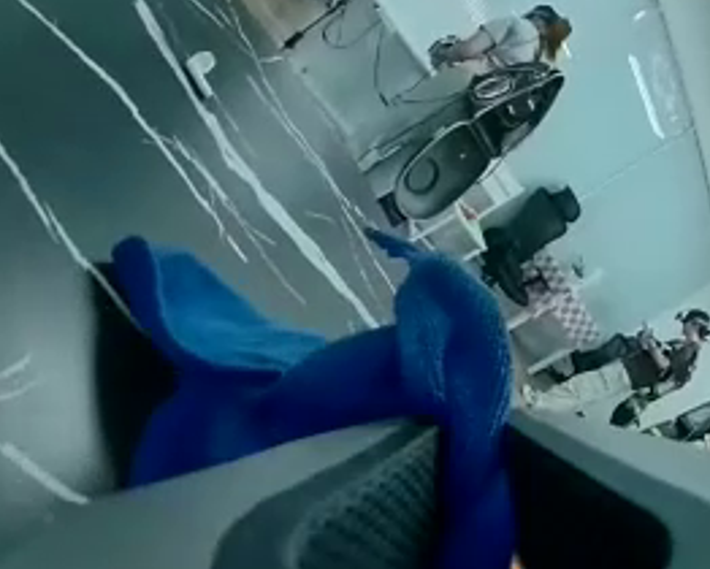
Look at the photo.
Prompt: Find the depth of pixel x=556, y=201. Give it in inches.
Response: 112.8 in

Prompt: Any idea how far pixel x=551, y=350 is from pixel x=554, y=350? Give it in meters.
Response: 0.027 m

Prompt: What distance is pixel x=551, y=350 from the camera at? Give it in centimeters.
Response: 356.8 cm

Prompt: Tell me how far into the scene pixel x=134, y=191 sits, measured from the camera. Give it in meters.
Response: 0.196 m

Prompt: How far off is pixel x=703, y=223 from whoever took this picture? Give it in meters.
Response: 2.968 m

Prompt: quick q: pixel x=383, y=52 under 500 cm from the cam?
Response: yes

